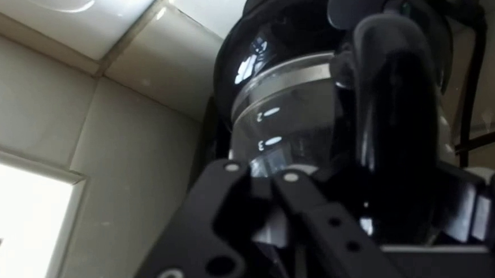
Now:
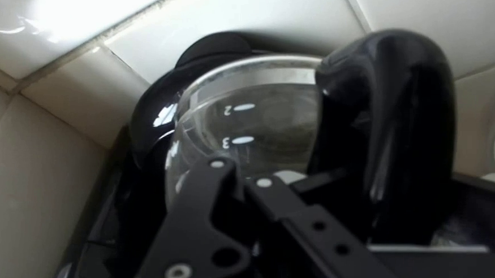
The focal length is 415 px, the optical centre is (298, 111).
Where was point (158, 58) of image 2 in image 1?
[225, 7]
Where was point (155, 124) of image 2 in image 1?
[237, 77]
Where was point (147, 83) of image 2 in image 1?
[220, 39]
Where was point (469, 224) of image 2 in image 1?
moved
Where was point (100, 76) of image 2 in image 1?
[174, 41]
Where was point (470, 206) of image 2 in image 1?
moved
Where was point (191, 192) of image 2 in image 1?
on the gripper
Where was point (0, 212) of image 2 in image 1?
[108, 191]
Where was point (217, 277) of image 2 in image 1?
on the gripper
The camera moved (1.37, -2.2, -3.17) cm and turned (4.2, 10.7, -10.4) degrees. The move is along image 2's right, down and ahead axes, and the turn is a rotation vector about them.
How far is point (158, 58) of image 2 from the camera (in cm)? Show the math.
Same point in image 1: (225, 7)
Lens distortion: small
Corrected for the turn = (225, 7) rotated by (-4.2, -10.7, 10.4) degrees = (162, 16)
Parallax in y = 16 - 58 = -42 px
Pixels from centre = 16 - 111 = -95 px
Depth = (focal length · move down - pixels from centre · move ahead) / parallax = (415 · (-2.2) - (-95) · (-3.17)) / (-42) = (-913 - 301.15) / (-42) = -1214.15 / (-42) = 28.9 cm
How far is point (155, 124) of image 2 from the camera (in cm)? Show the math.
Same point in image 1: (237, 77)
Lens distortion: small
Corrected for the turn = (237, 77) rotated by (-4.2, -10.7, 10.4) degrees = (160, 88)
Parallax in y = 88 - 124 = -36 px
Pixels from centre = 88 - 111 = -23 px
Depth = (focal length · move down - pixels from centre · move ahead) / parallax = (415 · (-2.2) - (-23) · (-3.17)) / (-36) = (-913 - 72.91) / (-36) = -985.91 / (-36) = 27.4 cm
